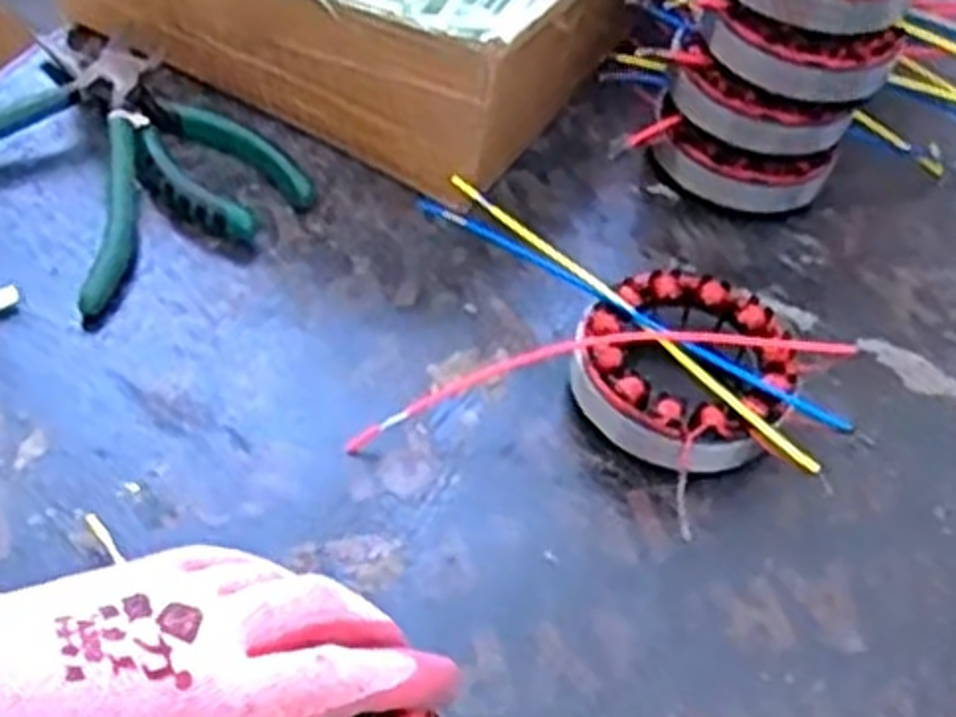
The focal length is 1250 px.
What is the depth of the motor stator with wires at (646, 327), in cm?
50.1
